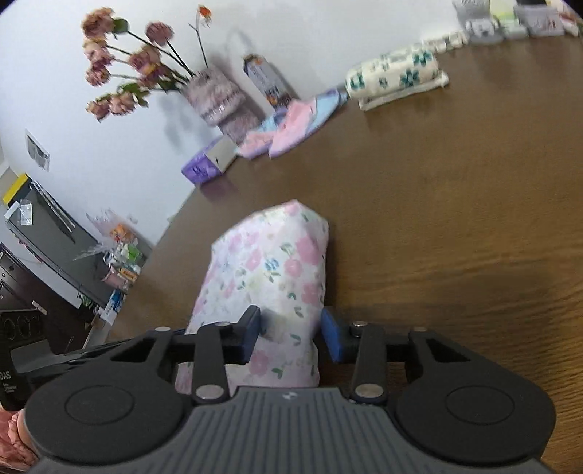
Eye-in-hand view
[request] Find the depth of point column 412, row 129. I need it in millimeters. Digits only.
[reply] 282
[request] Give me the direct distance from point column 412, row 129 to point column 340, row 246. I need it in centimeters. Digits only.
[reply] 17.9
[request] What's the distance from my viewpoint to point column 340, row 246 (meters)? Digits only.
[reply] 0.236
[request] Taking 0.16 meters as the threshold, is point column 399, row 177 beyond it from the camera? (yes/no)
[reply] yes
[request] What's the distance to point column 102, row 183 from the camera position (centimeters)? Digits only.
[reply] 137.0
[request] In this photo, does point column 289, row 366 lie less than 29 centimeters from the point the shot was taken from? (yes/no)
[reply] yes
